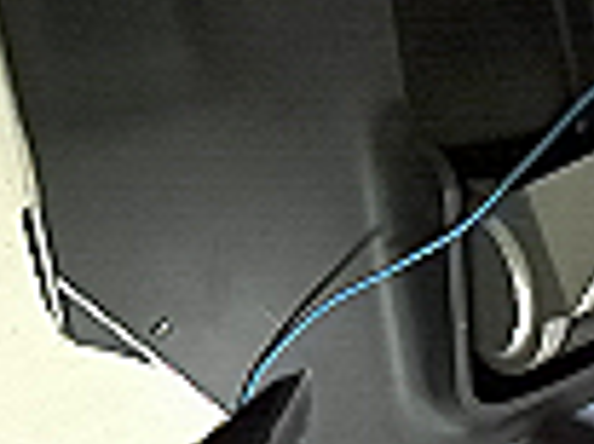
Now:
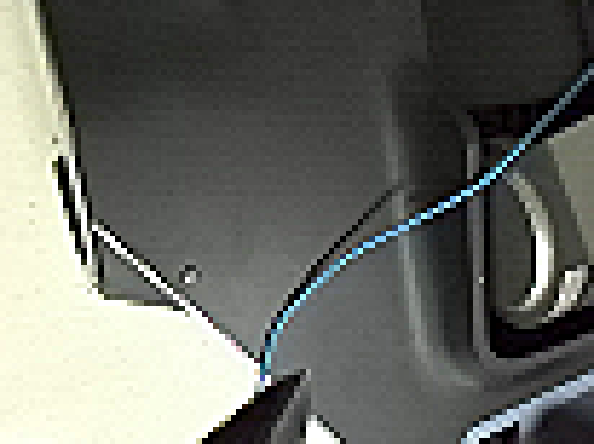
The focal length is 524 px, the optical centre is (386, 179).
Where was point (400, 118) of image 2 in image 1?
[378, 162]
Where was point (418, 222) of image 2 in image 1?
[399, 267]
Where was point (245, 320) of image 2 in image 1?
[220, 373]
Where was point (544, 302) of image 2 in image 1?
[527, 349]
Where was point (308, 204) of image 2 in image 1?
[284, 252]
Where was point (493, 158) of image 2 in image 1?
[471, 204]
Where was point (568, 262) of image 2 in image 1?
[548, 311]
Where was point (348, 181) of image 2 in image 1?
[325, 227]
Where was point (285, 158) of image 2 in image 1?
[260, 206]
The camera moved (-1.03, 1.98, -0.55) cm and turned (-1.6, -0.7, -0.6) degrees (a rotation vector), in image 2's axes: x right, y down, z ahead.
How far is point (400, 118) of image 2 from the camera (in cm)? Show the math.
Match in image 1: (378, 162)
Lens distortion: small
Corrected for the turn = (378, 162) rotated by (1.6, 0.7, 0.6) degrees = (385, 147)
Shift in y = 147 - 118 = 29 px
Pixels from centre = 147 - 179 = -32 px
Depth = (focal length * move down - pixels from centre * move ahead) / shift = (524 * 1.98 - (-32) * (-0.55)) / 29 = (1037.52 - 17.6) / 29 = 1019.92 / 29 = 35.2 cm
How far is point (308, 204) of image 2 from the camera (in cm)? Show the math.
Match in image 1: (284, 252)
Lens distortion: small
Corrected for the turn = (284, 252) rotated by (1.6, 0.7, 0.6) degrees = (290, 236)
Shift in y = 236 - 204 = 32 px
Pixels from centre = 236 - 179 = 57 px
Depth = (focal length * move down - pixels from centre * move ahead) / shift = (524 * 1.98 - 57 * (-0.55)) / 32 = (1037.52 - (-31.35)) / 32 = 1068.87 / 32 = 33.4 cm
